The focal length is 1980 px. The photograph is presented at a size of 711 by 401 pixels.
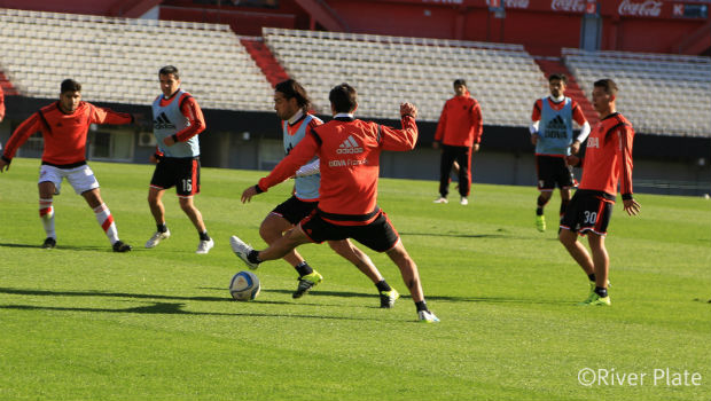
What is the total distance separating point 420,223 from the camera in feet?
113

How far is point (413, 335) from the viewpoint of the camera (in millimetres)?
15203

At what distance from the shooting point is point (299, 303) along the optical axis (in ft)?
58.7

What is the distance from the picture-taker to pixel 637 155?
7556 centimetres

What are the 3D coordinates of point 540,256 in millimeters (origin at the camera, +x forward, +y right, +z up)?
(27656, 2582, -775)

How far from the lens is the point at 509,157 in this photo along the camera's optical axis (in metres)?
74.4

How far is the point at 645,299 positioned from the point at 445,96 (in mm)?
57308

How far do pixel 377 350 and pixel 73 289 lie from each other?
15.9 feet

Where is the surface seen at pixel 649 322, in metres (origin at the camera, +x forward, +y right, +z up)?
(17.75, 2.63, -1.09)

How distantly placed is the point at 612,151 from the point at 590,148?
42 centimetres

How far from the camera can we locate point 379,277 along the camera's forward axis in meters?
17.7

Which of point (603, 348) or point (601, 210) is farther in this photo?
point (601, 210)

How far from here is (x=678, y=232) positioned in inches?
1457

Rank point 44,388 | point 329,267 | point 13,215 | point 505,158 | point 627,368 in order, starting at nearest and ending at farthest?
1. point 44,388
2. point 627,368
3. point 329,267
4. point 13,215
5. point 505,158

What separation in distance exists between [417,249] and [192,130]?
5.10 metres

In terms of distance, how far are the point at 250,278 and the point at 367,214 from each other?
7.62 feet

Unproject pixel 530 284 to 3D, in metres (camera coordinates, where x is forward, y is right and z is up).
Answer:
(22.19, 1.96, -0.94)

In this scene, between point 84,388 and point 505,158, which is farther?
point 505,158

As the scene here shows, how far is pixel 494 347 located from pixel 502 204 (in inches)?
1241

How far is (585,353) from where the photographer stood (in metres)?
14.5

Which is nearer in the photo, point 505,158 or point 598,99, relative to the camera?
point 598,99

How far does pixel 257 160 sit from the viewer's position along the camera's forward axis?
2793 inches

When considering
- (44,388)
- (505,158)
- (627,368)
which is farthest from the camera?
(505,158)
